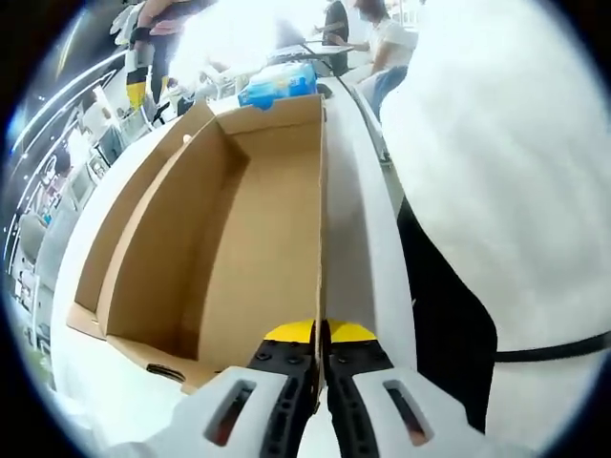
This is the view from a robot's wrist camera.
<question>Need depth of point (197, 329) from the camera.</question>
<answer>6.4 in</answer>
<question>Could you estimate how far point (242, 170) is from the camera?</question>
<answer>11.0 in</answer>
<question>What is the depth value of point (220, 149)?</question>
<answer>9.7 in</answer>
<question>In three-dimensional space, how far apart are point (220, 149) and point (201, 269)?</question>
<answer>6.6 in</answer>
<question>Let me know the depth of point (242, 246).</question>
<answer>8.3 in</answer>
